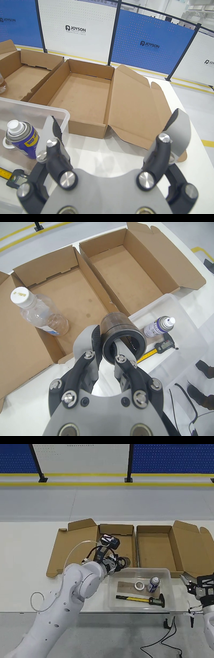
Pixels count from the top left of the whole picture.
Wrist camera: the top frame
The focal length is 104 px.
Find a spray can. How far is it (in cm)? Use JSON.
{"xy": [24, 138], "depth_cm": 17.2}
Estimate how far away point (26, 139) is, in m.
0.176
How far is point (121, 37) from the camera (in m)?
1.978
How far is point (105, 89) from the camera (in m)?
0.453
